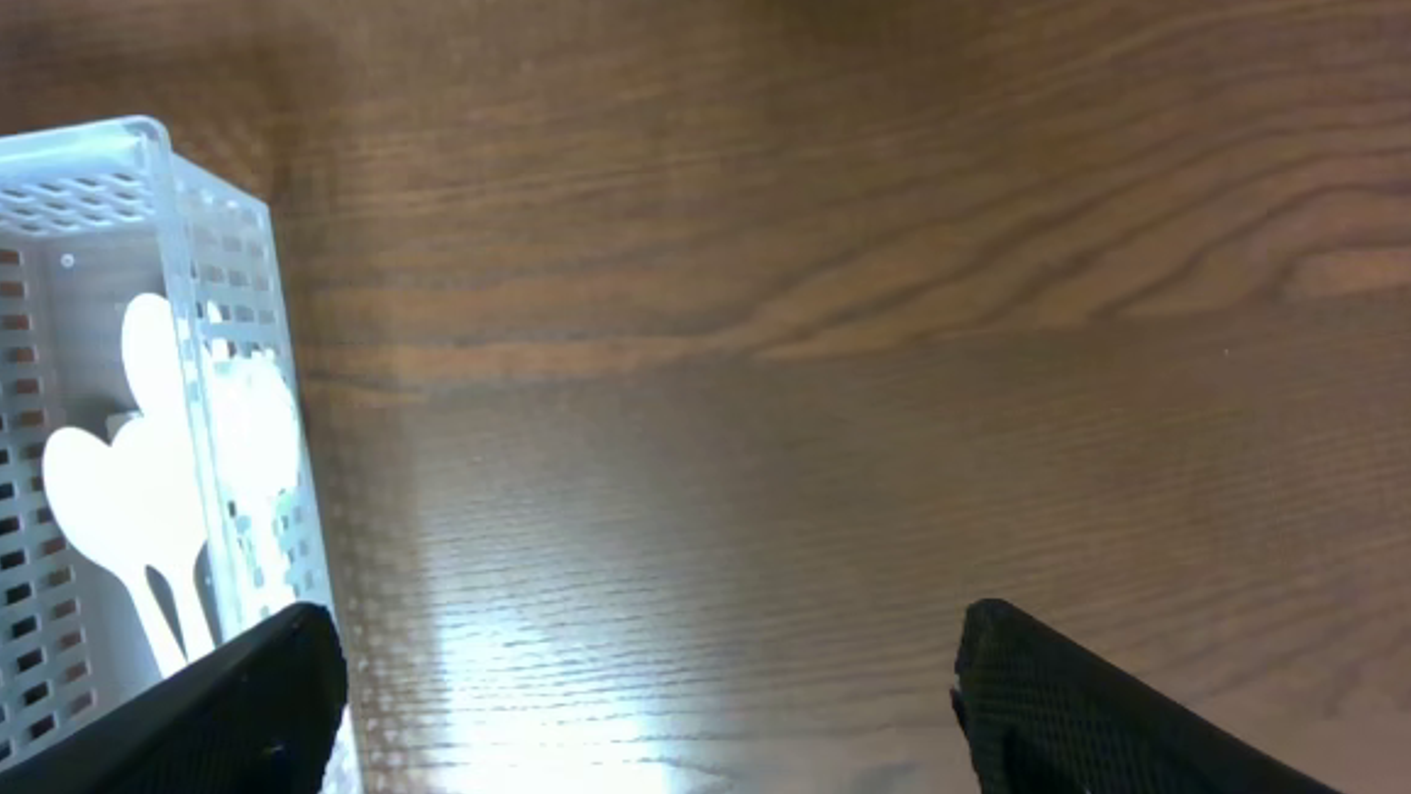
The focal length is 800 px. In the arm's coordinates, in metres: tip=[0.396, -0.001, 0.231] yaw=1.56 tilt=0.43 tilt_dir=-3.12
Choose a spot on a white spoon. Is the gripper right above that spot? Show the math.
White spoon: at (86, 497)
Going straight down, the gripper lands at: (644, 456)
Gap right in the image ≈ -0.230 m
Gap up in the image ≈ -0.017 m
Image right, in the arm's axes = (cos(yaw), sin(yaw)) = (cos(1.56), sin(1.56)) = (0.011, 1.000)
Image up, in the arm's axes = (-sin(yaw), cos(yaw)) = (-1.000, 0.011)
Move = gap right * image right + gap up * image up = -0.230 * (0.011, 1.000) + (-0.017) * (-1.000, 0.011) = (0.014, -0.230) m
New position = tip + move = (0.396, -0.001) + (0.014, -0.230) = (0.410, -0.231) m
Length of the move = sqrt(0.014^2 + (-0.230)^2) = 0.230 m
Lined up (within 0.02 m)? 0.230 >= 0.02, so no
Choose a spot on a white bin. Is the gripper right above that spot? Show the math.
White bin: at (25, 228)
Going straight down, the gripper lands at: (644, 456)
Gap right in the image ≈ -0.250 m
Gap up in the image ≈ 0.092 m
Image right, in the arm's axes = (cos(yaw), sin(yaw)) = (cos(1.56), sin(1.56)) = (0.011, 1.000)
Image up, in the arm's axes = (-sin(yaw), cos(yaw)) = (-1.000, 0.011)
Move = gap right * image right + gap up * image up = -0.250 * (0.011, 1.000) + 0.092 * (-1.000, 0.011) = (-0.095, -0.249) m
New position = tip + move = (0.396, -0.001) + (-0.095, -0.249) = (0.301, -0.250) m
Length of the move = sqrt((-0.095)^2 + (-0.249)^2) = 0.267 m
Lined up (within 0.02 m)? 0.267 >= 0.02, so no
